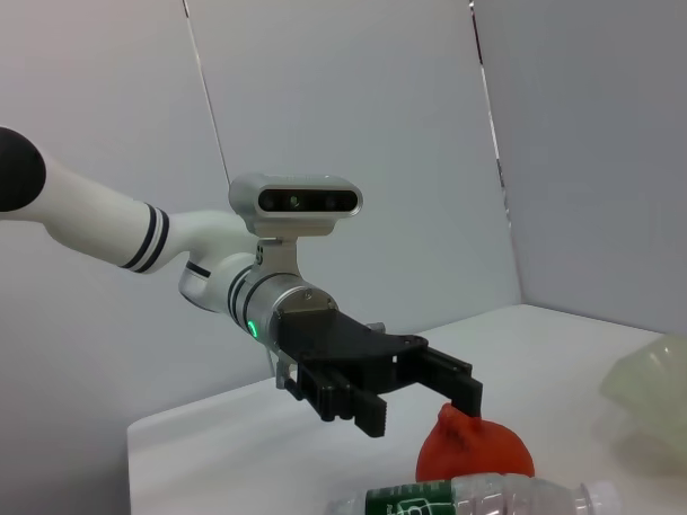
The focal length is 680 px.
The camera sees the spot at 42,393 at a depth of 0.85 m.
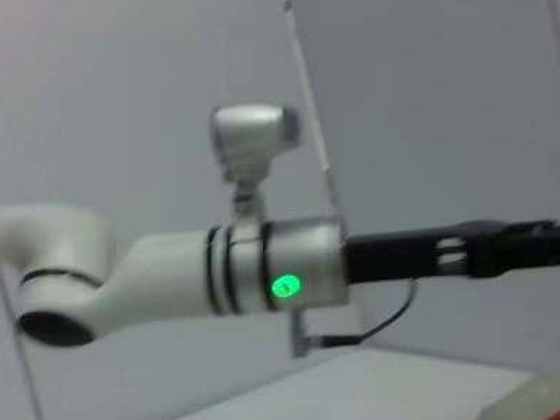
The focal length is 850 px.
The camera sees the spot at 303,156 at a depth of 1.04 m.
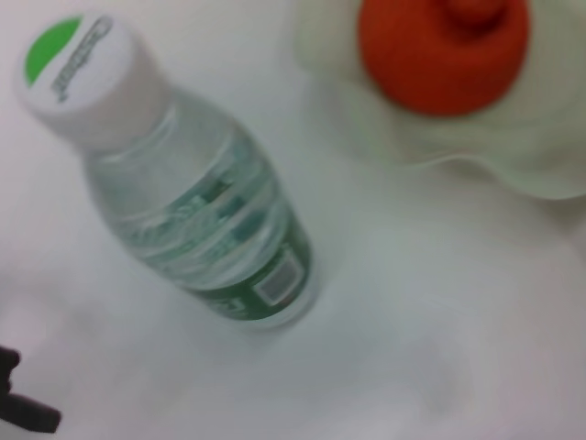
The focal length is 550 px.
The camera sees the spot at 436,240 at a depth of 0.28 m.
